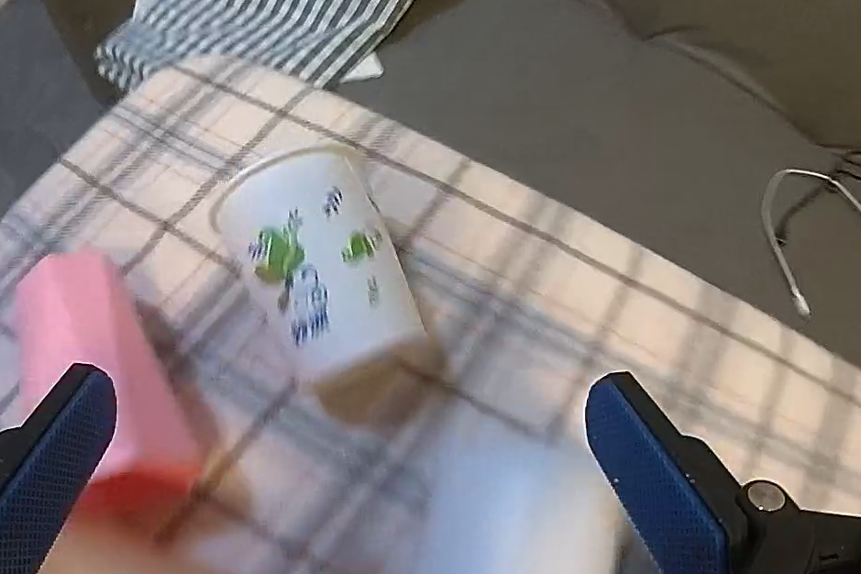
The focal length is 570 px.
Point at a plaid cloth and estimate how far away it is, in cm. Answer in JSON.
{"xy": [537, 253], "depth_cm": 26.2}
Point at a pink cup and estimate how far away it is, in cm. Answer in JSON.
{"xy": [117, 357], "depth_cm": 18.2}
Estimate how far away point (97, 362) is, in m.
0.17
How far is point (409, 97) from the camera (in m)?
0.59
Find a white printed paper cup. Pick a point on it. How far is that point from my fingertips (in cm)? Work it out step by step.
Where the fingertips would meet: at (357, 364), depth ~ 12.9 cm
White printed paper cup: at (326, 260), depth ~ 19.4 cm
Forward = object depth - fingertip depth = 19.4 - 12.9 = 6.5 cm
Right of the fingertips ~ -1.0 cm
Down from the fingertips ~ -1.9 cm
Total distance = sqrt(forward**2 + right**2 + down**2) = sqrt(6.5**2 + (-1.0)**2 + (-1.9)**2) = 6.8 cm
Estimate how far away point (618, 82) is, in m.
0.61
